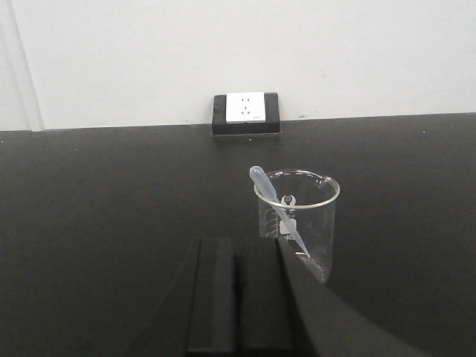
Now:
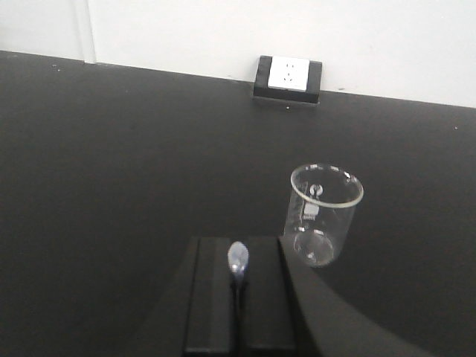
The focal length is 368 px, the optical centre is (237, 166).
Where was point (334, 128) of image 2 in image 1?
[301, 150]
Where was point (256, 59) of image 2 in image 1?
[211, 100]
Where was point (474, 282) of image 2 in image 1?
out of view
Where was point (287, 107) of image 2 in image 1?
[249, 139]
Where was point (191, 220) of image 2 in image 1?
[149, 265]
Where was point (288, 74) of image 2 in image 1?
[245, 108]
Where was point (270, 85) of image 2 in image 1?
[228, 120]
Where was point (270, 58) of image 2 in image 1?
[224, 96]
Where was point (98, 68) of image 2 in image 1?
[46, 134]
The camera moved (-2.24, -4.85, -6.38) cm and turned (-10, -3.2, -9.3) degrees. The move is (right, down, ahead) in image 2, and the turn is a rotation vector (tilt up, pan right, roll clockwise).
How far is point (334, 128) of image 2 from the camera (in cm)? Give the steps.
In image 1: (301, 150)
Lens distortion: small
Corrected for the turn = (301, 150) rotated by (10, 3.2, 9.3) degrees = (331, 97)
Disparity in y = 97 - 128 = -31 px
Pixels from centre = 97 - 166 = -69 px
Depth = (focal length * move down - pixels from centre * move ahead) / disparity = (368 * (-4.85) - (-69) * (-6.38)) / (-31) = (-1784.8 - 440.22) / (-31) = -2225.02 / (-31) = 71.8 cm
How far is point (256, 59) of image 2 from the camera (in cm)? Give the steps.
In image 1: (211, 100)
Lens distortion: small
Corrected for the turn = (211, 100) rotated by (10, 3.2, 9.3) degrees = (248, 29)
Disparity in y = 29 - 59 = -30 px
Pixels from centre = 29 - 166 = -137 px
Depth = (focal length * move down - pixels from centre * move ahead) / disparity = (368 * (-4.85) - (-137) * (-6.38)) / (-30) = (-1784.8 - 874.06) / (-30) = -2658.86 / (-30) = 88.6 cm
